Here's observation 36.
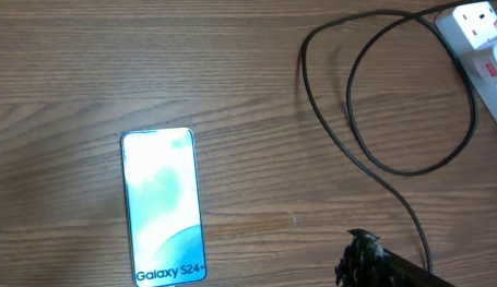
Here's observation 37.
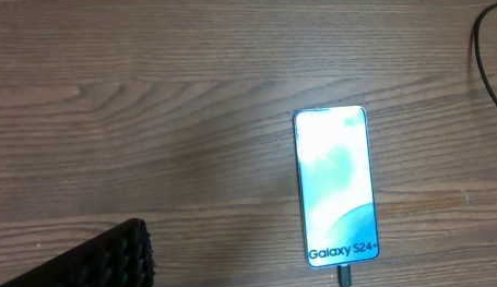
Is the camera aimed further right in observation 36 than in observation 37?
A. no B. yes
B. yes
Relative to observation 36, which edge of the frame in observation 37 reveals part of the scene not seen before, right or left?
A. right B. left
B. left
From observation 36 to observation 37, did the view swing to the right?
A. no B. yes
A. no
